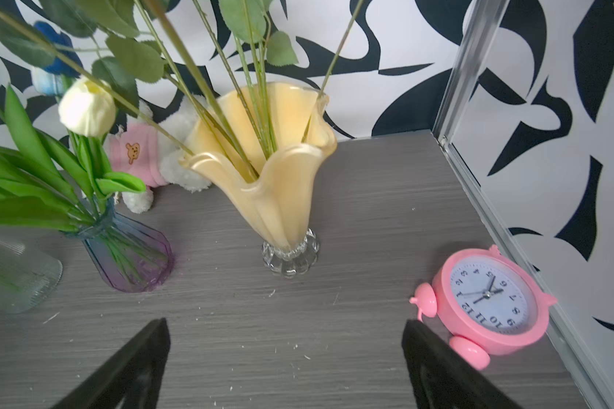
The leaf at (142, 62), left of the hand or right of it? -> left
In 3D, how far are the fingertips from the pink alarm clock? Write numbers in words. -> three hundred millimetres
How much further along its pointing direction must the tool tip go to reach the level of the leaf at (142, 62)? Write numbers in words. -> one hundred forty-six millimetres
